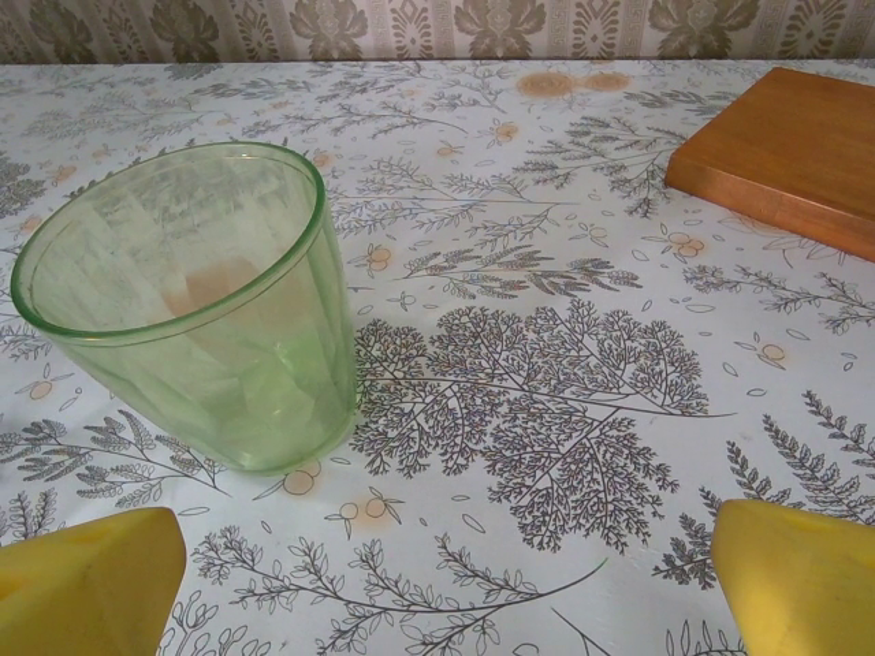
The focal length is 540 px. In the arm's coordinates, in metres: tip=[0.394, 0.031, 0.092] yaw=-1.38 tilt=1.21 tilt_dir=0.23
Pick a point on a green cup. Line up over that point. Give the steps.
Green cup: at (205, 316)
Going straight down, the gripper lands at: (476, 644)
Offset right in the image ≈ -0.051 m
Offset up in the image ≈ 0.046 m
Image right, in the arm's axes = (cos(yaw), sin(yaw)) = (cos(-1.38), sin(-1.38)) = (0.190, -0.982)
Image up, in the arm's axes = (-sin(yaw), cos(yaw)) = (0.982, 0.190)
Move = offset right × image right + offset up × image up = -0.051 × (0.190, -0.982) + 0.046 × (0.982, 0.190) = (0.035, 0.059) m
Goal = tip + move = (0.394, 0.031) + (0.035, 0.059) = (0.429, 0.090) m
Length of the move = √(0.035² + 0.059²) = 0.069 m
Already lined up (within 0.02 m)? 0.069 ≥ 0.02, so no
